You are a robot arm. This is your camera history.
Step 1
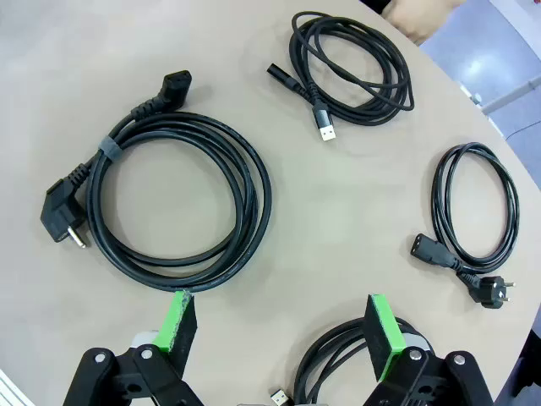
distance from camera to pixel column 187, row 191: 25 cm
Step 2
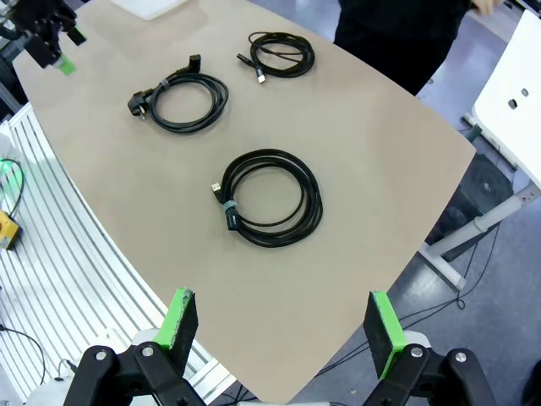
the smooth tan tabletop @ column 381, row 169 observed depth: 49 cm
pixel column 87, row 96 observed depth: 56 cm
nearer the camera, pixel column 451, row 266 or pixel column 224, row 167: Pixel column 224, row 167
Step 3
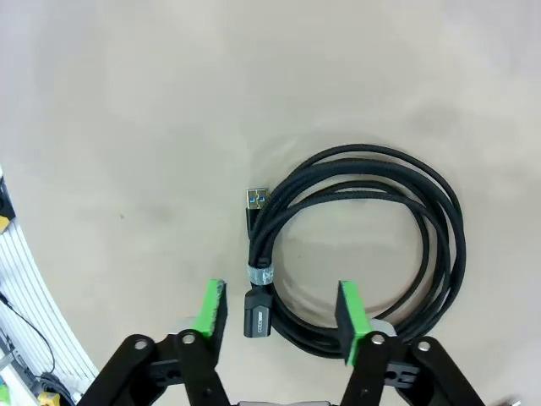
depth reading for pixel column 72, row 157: 21 cm
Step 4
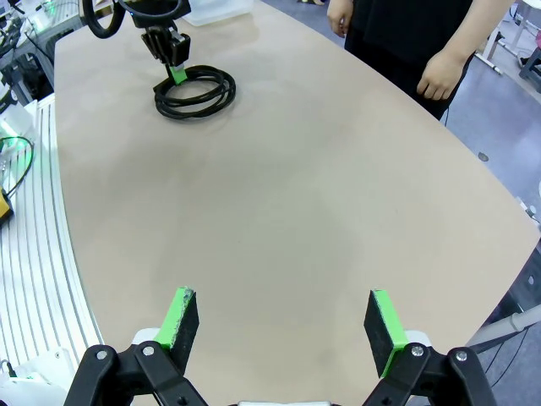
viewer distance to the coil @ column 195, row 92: 50 cm
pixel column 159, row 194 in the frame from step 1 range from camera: 25 cm
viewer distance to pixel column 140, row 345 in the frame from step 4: 9 cm
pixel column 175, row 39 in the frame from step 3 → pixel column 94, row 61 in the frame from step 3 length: 7 cm
